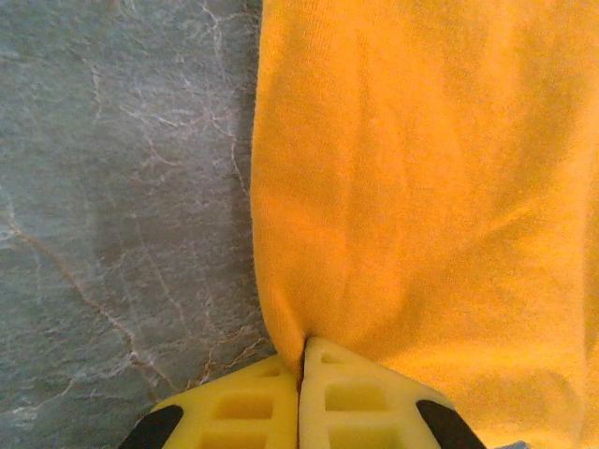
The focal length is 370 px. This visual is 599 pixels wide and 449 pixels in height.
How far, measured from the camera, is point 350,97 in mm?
101

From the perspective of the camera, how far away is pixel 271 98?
3.66 inches

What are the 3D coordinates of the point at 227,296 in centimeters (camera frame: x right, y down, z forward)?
(-1.6, 1.7, 8.9)

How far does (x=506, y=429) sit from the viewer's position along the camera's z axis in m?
0.13

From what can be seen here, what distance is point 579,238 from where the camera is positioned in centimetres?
14.1

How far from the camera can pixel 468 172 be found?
4.79 inches

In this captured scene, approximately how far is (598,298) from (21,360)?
18.9 centimetres

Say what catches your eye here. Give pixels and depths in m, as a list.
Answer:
- orange cloth (374, 186): 0.107 m

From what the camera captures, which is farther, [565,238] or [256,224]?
[565,238]

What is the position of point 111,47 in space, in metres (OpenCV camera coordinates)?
(-0.038, -0.037, 0.075)

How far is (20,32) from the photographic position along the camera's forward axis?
70 mm

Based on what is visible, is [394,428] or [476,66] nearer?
[394,428]

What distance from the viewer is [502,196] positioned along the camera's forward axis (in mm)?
128

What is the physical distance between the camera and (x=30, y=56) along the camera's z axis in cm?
7.1

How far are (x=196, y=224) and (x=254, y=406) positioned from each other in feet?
0.13

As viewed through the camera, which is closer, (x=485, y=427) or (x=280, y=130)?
(x=280, y=130)

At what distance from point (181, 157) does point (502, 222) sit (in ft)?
0.36
